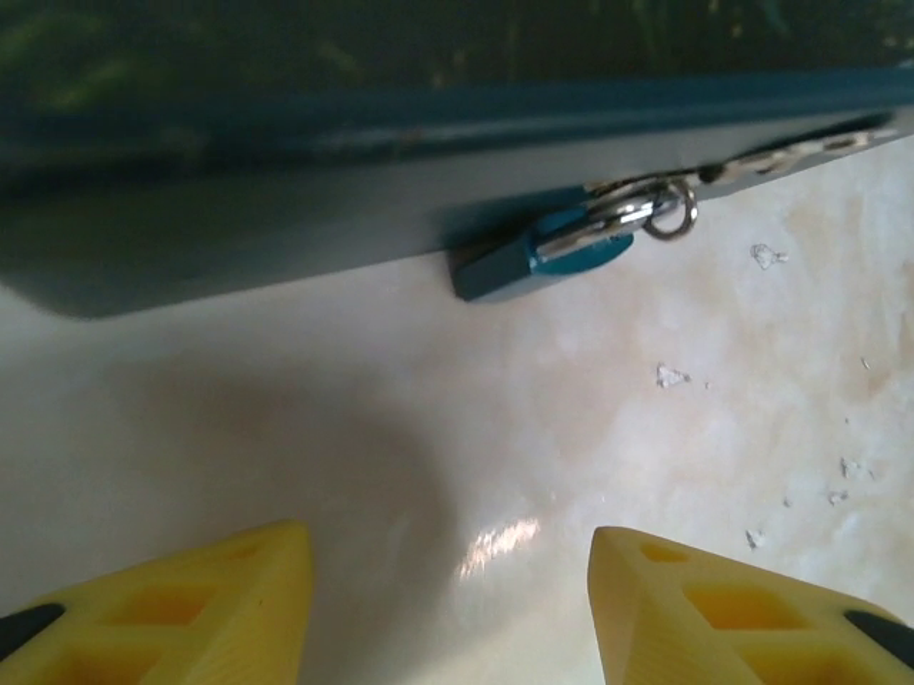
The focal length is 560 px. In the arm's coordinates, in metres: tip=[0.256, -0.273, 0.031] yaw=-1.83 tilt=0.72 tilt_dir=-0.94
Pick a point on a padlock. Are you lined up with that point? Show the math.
Padlock: pixel (537, 257)
Spot straight below the gripper: (415, 533)
Offset right in the image ≈ 0.008 m
Offset up in the image ≈ 0.049 m
Image right, in the arm's axes = (cos(yaw), sin(yaw)) = (cos(-1.83), sin(-1.83)) = (-0.256, -0.967)
Image up, in the arm's axes = (-sin(yaw), cos(yaw)) = (0.967, -0.256)
Move = offset right × image right + offset up × image up = 0.008 × (-0.256, -0.967) + 0.049 × (0.967, -0.256) = (0.045, -0.020) m
New position = tip + move = (0.256, -0.273) + (0.045, -0.020) = (0.301, -0.293) m
Length of the move = √(0.045² + (-0.020)²) = 0.049 m
Lined up (within 0.02 m)? 0.049 ≥ 0.02, so no
